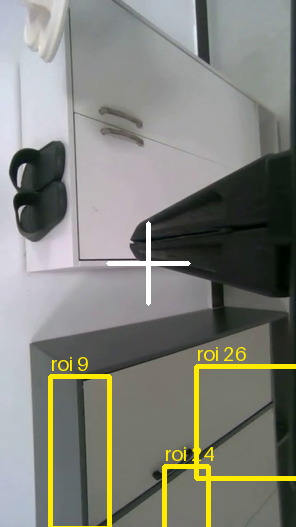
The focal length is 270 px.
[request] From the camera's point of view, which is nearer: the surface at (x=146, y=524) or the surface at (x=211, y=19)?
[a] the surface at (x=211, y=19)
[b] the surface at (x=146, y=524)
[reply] [b] the surface at (x=146, y=524)
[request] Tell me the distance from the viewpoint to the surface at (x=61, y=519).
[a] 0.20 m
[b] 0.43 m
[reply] [b] 0.43 m
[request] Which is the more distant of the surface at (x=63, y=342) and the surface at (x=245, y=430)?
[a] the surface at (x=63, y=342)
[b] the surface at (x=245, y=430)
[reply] [b] the surface at (x=245, y=430)
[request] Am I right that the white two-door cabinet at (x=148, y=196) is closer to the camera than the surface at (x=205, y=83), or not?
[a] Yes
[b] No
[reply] [a] Yes
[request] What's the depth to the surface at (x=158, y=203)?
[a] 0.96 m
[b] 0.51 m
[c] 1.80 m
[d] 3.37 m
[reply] [b] 0.51 m
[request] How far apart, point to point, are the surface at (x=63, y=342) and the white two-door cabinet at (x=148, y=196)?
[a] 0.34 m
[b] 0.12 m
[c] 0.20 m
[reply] [a] 0.34 m
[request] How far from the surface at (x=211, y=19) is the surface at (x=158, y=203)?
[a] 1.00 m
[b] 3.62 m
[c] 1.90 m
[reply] [a] 1.00 m
